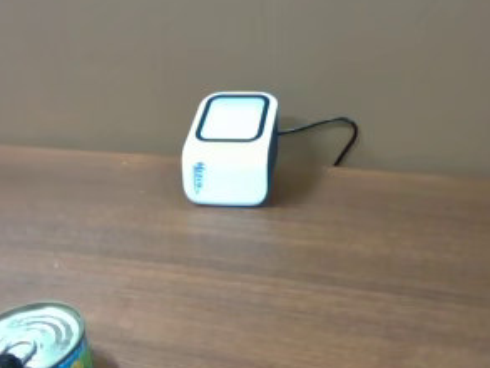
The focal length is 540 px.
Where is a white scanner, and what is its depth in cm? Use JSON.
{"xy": [229, 148], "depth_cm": 54.9}
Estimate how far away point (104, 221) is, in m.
0.544
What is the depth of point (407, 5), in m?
0.565
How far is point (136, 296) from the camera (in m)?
0.428
